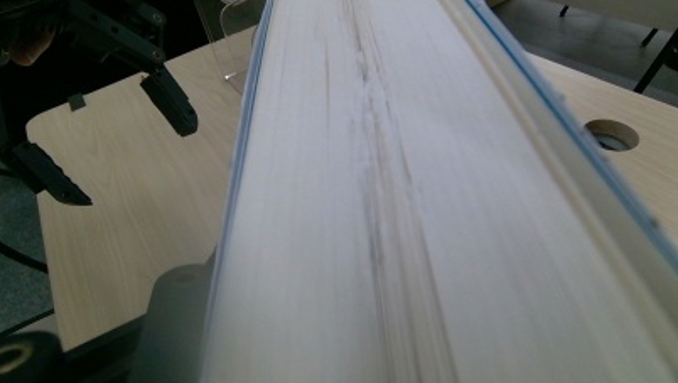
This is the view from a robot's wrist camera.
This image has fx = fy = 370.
pixel 574,85 depth value = 42.8 cm.
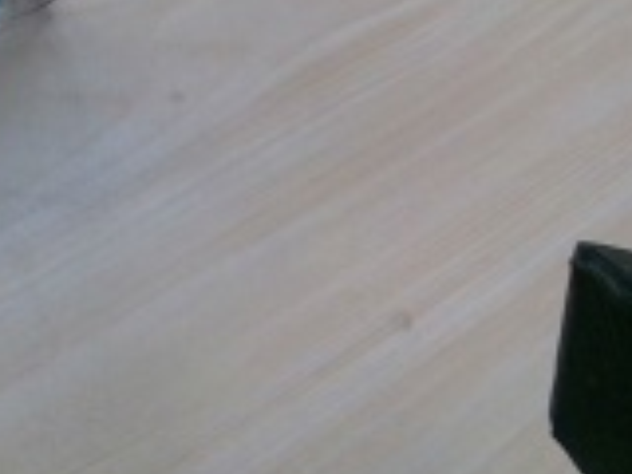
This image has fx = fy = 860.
pixel 199,175 depth value = 22.3 cm.
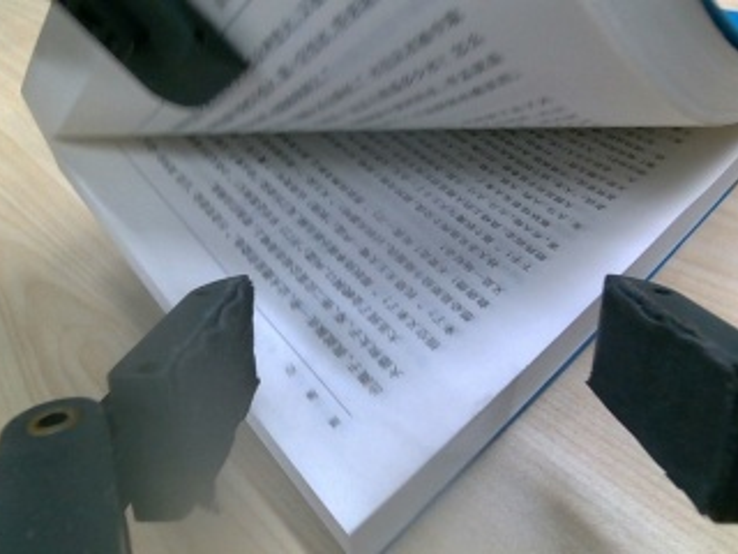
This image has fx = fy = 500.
pixel 418,384 depth value = 11.2 cm.
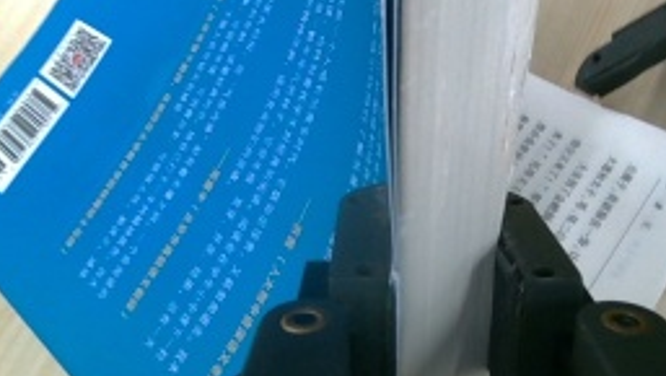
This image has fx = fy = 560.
pixel 491,258 depth value = 8.4 cm.
